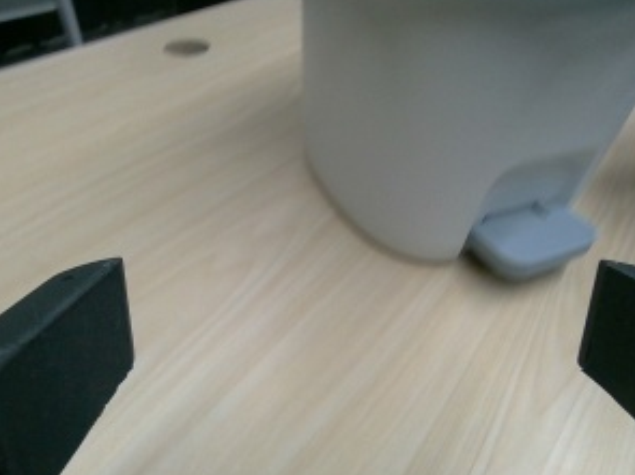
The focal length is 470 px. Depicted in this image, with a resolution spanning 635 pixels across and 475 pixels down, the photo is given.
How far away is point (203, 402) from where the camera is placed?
0.685ft

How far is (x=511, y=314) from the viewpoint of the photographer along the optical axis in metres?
0.256

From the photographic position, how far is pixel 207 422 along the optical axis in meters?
0.202

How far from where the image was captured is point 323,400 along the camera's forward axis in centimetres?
21.2

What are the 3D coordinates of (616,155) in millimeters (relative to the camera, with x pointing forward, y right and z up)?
(385, 247, 67)

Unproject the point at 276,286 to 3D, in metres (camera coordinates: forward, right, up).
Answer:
(0.262, -0.023, -0.028)

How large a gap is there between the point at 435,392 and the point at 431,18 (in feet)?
0.543

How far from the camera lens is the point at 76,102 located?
408 millimetres

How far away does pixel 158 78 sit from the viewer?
45.2 cm

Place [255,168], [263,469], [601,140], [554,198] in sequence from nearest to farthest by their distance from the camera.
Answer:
[263,469], [601,140], [554,198], [255,168]

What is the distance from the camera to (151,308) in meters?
0.246

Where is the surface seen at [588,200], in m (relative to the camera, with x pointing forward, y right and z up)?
(0.338, 0.197, 0.026)

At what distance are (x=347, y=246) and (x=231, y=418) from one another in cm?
12.7

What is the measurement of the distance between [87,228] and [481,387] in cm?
24.3

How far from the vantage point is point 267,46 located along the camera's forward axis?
0.523 m

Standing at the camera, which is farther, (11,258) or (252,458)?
(11,258)

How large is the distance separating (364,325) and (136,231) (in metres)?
0.153

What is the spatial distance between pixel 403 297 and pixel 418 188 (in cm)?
6.1

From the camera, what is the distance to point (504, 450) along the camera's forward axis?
0.199 m

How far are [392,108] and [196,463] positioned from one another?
0.603 feet

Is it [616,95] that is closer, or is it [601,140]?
[616,95]

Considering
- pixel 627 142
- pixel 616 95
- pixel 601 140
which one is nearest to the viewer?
pixel 616 95
